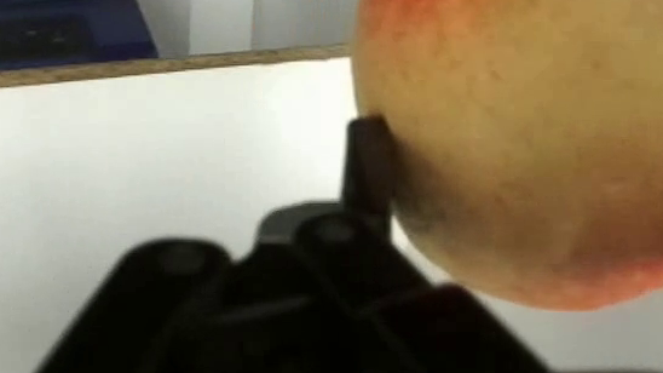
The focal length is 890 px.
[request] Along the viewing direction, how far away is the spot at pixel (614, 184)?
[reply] About 5.6 inches.
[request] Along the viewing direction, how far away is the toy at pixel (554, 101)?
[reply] About 5.6 inches.
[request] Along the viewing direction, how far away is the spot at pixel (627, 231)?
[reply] About 5.7 inches.
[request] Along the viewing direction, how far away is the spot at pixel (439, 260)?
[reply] About 6.4 inches.
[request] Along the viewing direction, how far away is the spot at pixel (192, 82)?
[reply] About 13.7 inches.
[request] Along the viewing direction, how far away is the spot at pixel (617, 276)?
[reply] About 5.9 inches.
